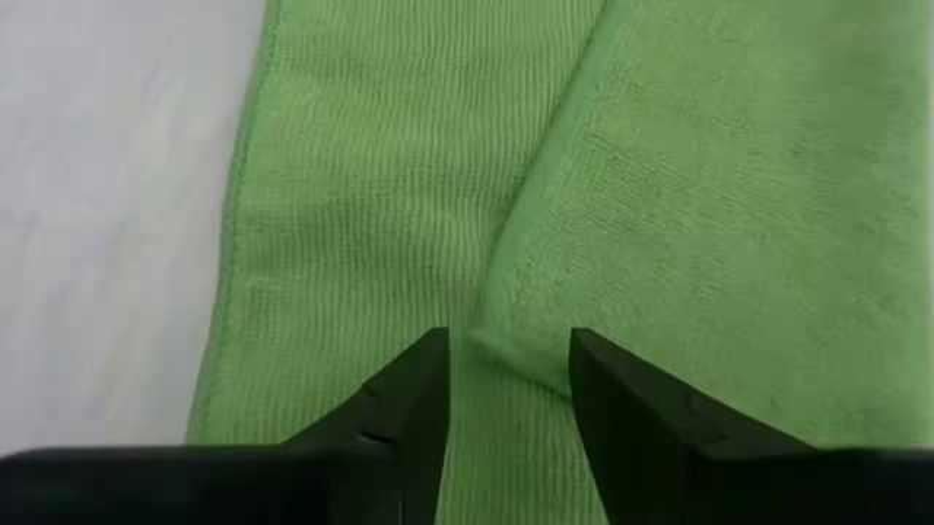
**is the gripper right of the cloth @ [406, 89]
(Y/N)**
Y.

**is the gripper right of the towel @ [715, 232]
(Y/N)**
N.

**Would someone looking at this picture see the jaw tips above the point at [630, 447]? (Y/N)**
Y.

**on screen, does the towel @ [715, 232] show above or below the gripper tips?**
Above.

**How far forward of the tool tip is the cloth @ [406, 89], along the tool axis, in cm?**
5.1 cm.

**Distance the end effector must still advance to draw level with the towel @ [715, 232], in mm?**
33 mm.

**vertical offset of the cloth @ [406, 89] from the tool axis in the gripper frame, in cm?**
Up 5.6 cm.

